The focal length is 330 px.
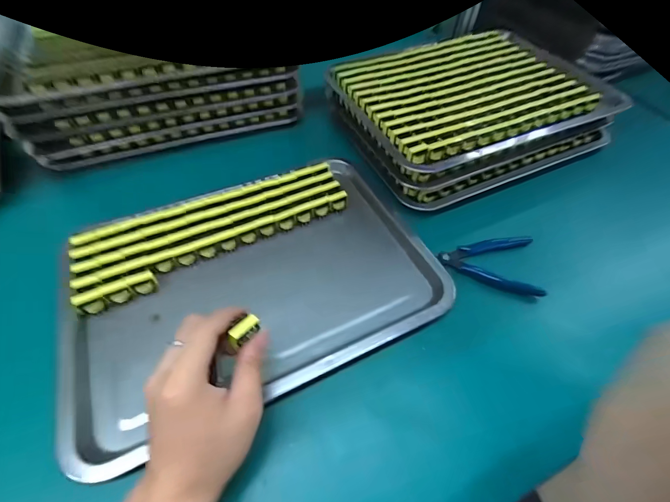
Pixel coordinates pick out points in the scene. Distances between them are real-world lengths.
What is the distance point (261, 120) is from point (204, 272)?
28.6cm

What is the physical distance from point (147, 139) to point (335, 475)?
0.495 meters

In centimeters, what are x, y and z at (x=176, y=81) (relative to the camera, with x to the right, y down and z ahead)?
(-21.1, -22.5, 43.7)

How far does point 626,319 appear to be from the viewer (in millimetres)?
286

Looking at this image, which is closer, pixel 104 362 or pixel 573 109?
pixel 104 362

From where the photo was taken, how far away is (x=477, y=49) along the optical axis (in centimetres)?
55.7

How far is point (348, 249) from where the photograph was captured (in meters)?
0.414

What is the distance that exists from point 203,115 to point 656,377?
601 millimetres

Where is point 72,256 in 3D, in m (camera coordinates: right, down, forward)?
(-0.285, 0.006, 0.356)

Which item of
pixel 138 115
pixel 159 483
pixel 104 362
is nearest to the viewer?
pixel 159 483

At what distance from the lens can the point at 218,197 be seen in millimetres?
416

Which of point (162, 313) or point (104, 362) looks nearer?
point (104, 362)

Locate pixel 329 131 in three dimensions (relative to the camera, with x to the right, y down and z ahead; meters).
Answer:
(-0.010, -0.207, 0.566)

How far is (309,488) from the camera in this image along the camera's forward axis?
277mm

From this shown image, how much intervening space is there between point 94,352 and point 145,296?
6.9 centimetres

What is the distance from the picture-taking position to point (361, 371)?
1.031 ft

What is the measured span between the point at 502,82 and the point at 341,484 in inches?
22.29

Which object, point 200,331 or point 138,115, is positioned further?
point 138,115

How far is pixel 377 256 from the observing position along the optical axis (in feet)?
1.314

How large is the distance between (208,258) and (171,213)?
0.240 ft

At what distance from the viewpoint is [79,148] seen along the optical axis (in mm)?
454

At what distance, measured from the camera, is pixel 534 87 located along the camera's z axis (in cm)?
48.9

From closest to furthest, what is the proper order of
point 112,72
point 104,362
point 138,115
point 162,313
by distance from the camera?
point 104,362
point 162,313
point 112,72
point 138,115
